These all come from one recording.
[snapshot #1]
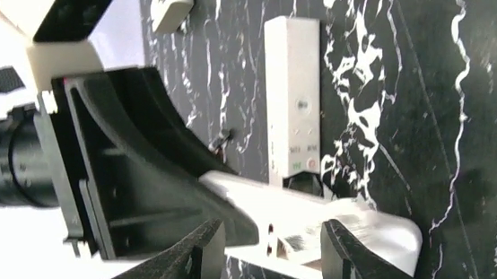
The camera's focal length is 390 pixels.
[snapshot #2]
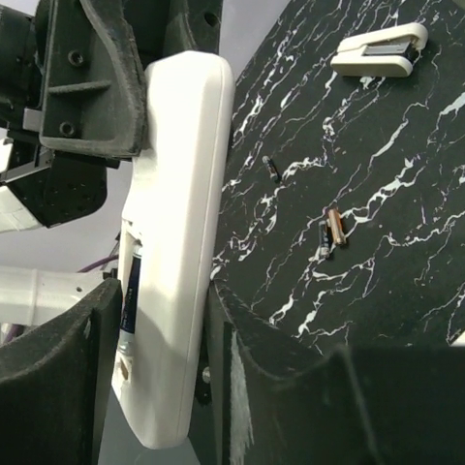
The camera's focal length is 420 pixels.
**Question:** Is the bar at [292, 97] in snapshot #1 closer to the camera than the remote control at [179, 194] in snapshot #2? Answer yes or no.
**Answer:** no

